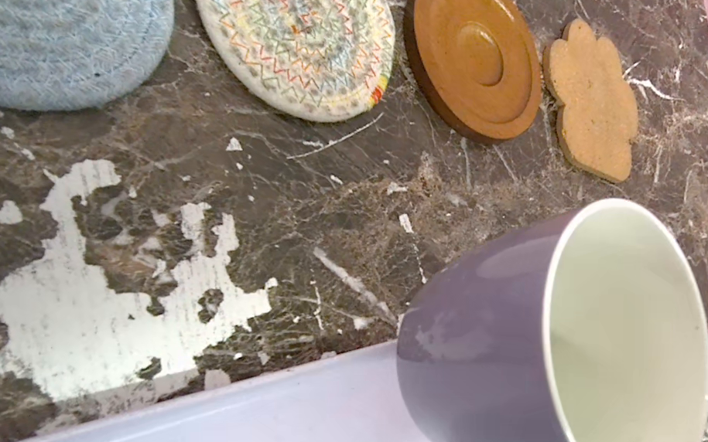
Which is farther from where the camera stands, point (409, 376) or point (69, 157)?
point (69, 157)

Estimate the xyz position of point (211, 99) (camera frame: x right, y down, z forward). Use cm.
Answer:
(-6.0, -5.0, 26.9)

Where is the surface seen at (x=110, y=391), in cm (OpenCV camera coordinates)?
(-9.0, 6.3, 22.3)

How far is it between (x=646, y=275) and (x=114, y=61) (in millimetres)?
225

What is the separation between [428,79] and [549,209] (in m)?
0.13

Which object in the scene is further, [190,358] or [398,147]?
[398,147]

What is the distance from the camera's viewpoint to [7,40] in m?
0.23

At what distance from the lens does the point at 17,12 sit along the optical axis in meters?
0.24

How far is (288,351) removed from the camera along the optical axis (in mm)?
256

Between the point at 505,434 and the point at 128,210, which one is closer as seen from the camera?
the point at 505,434

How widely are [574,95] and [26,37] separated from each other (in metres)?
0.33

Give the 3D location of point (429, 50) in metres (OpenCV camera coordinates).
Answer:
(0.048, -0.095, 0.324)

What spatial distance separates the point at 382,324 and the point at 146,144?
0.13m

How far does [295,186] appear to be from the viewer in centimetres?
27.7

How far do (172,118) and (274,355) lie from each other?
107 mm

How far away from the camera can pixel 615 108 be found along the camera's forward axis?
417mm

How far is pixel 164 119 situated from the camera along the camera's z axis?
25.8 cm

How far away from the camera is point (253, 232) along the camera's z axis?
0.26 m

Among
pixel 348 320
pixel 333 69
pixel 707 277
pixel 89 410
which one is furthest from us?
pixel 707 277

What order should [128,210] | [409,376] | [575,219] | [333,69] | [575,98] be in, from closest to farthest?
[575,219] → [409,376] → [128,210] → [333,69] → [575,98]

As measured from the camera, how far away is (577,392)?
195 mm

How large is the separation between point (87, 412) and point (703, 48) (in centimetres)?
64.3

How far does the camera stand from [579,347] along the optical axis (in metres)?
0.20
